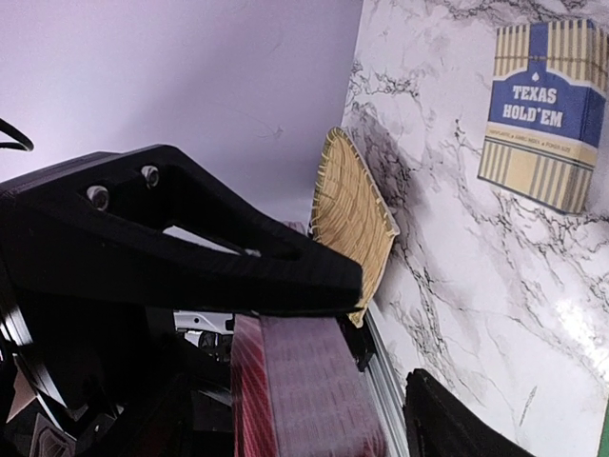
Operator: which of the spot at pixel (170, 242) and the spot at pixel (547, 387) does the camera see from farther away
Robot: The spot at pixel (547, 387)
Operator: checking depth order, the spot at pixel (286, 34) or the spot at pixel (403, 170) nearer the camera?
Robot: The spot at pixel (403, 170)
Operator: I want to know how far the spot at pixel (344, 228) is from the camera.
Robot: 0.386m
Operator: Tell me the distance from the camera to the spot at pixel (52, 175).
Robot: 0.064m
